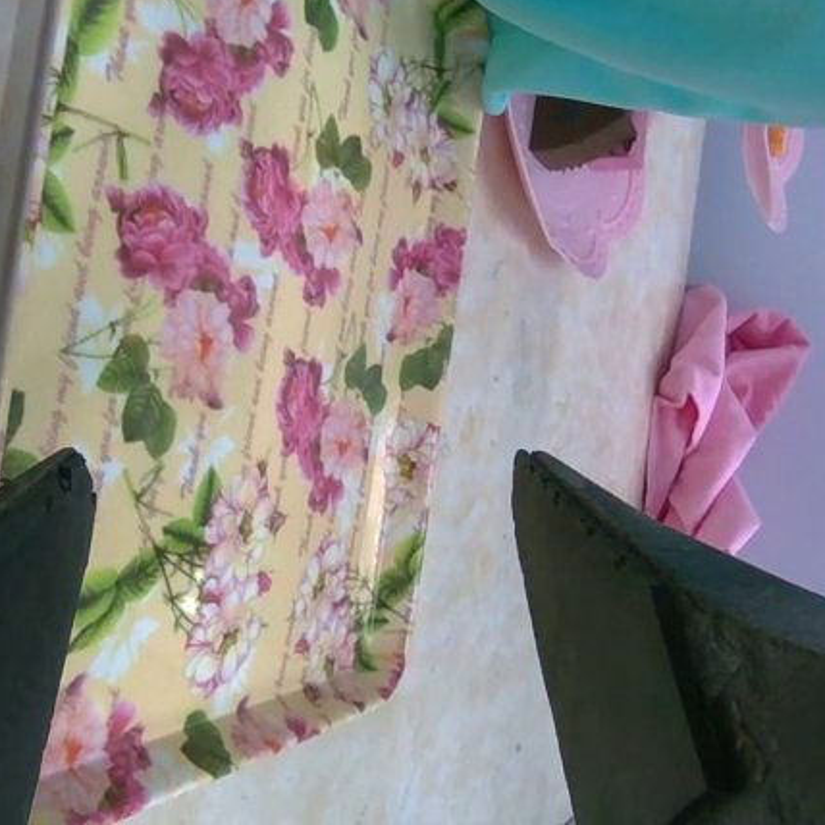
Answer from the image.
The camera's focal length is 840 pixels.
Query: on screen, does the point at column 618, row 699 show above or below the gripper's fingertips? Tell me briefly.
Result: In the frame, the point at column 618, row 699 is below the gripper's fingertips.
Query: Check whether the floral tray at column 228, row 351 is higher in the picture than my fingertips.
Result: Yes.
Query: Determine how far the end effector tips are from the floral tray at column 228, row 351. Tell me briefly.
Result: 4.5 inches.
